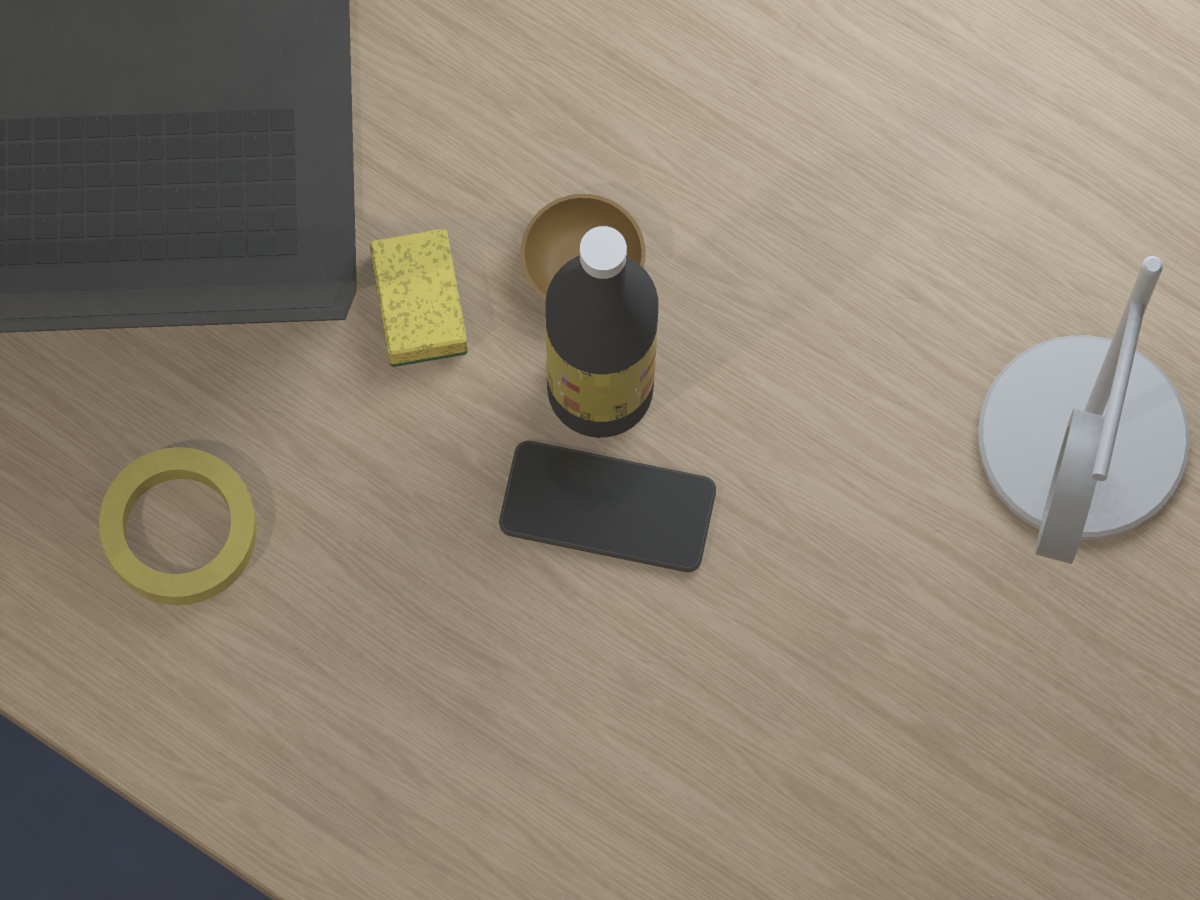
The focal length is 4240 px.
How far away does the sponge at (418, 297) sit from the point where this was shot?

9.9 feet

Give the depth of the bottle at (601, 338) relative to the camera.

9.2 feet

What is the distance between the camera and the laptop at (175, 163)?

10.0 feet

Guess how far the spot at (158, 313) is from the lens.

9.3 feet

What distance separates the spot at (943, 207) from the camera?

10.0 feet

